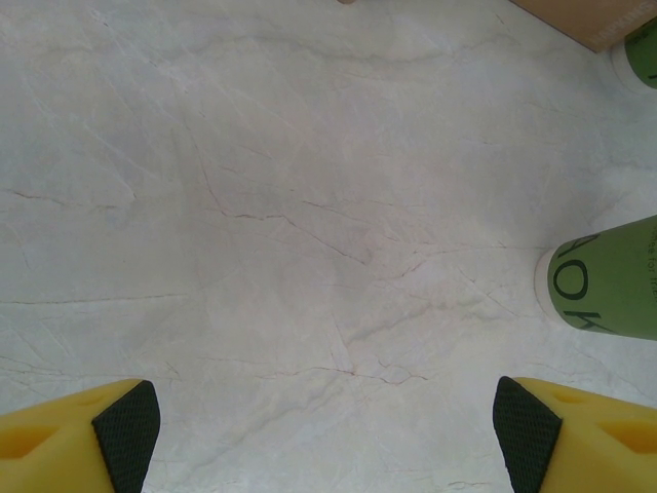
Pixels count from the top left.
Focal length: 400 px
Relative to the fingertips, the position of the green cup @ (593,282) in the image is higher.
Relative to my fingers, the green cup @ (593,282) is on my right.
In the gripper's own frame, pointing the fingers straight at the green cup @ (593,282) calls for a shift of 0.166 metres to the right and 0.055 metres down.
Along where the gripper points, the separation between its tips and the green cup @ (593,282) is 0.143 metres.
